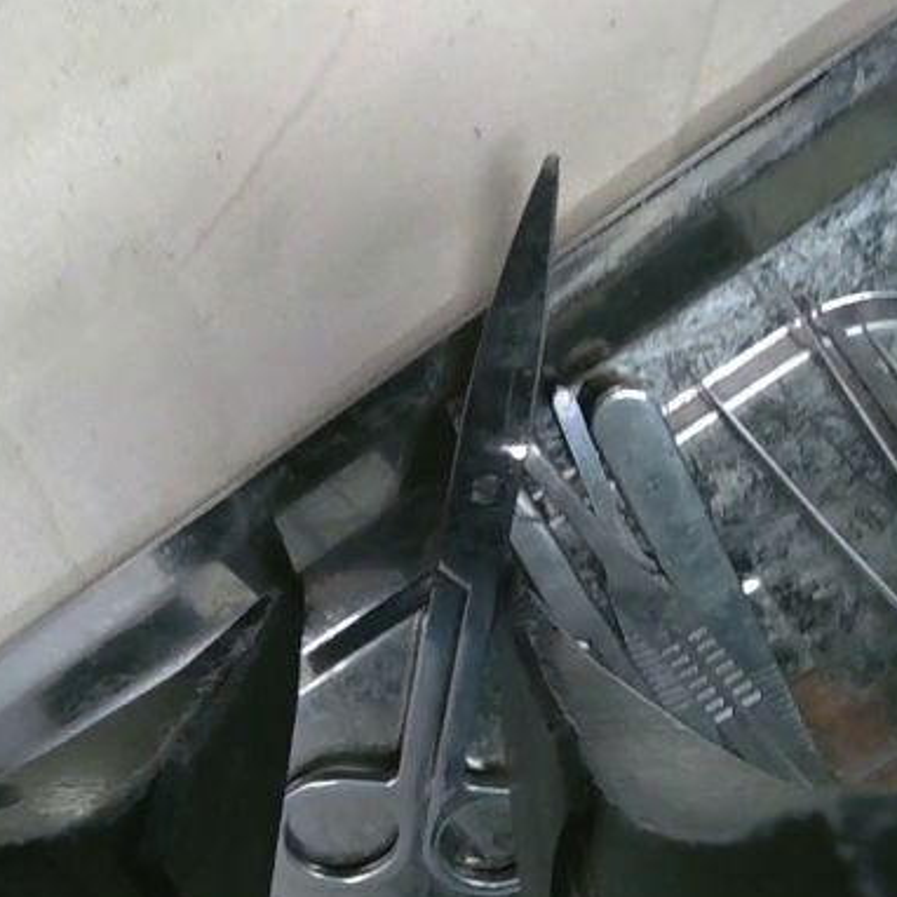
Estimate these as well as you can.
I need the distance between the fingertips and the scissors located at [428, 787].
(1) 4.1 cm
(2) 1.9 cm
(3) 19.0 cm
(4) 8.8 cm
1

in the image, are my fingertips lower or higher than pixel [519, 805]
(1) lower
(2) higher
2

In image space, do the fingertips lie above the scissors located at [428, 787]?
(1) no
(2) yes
2

